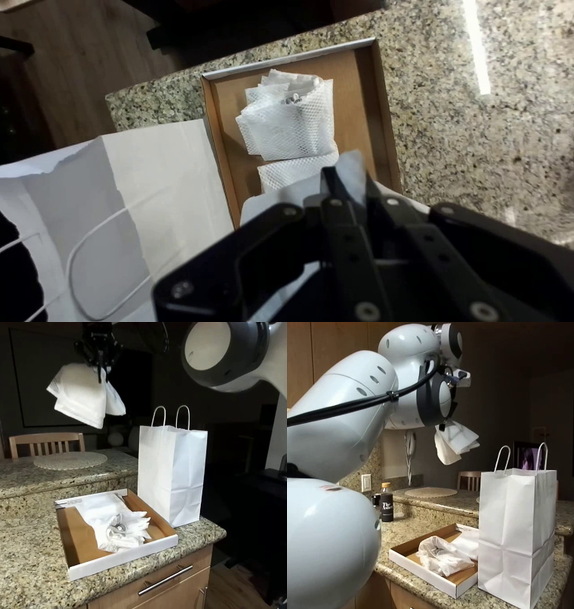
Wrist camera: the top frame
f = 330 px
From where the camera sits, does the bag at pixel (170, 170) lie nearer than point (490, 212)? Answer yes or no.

yes

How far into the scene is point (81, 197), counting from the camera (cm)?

Its depth is about 33 cm.

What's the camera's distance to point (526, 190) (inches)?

Point (526, 190) sits about 25 in away.

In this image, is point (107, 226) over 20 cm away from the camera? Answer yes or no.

yes

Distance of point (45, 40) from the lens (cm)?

It's 152 cm away.

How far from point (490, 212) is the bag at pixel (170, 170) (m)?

That's roughly 0.58 m.

